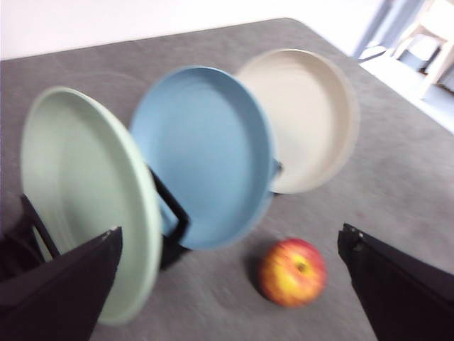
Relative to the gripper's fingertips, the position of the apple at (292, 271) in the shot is lower.
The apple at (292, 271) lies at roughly 347 mm from the camera.
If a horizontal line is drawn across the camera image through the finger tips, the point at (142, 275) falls below it.
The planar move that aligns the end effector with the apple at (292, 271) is 65 mm right and 151 mm down.
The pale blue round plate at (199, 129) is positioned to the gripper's left.
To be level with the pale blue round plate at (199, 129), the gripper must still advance 257 mm.
